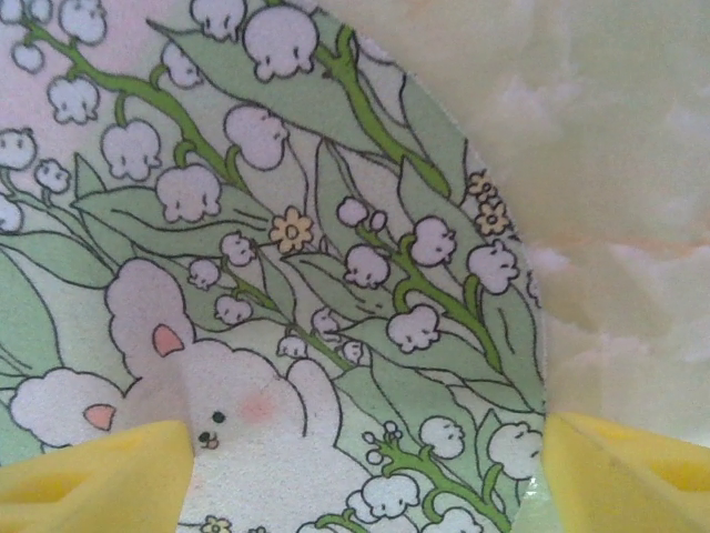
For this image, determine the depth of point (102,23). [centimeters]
8.0
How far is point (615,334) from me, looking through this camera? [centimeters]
8.7
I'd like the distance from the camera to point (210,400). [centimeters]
9.6
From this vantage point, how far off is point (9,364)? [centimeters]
9.6
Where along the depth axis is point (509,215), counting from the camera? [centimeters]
8.5
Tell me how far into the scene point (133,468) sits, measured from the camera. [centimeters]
7.3
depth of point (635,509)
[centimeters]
6.4
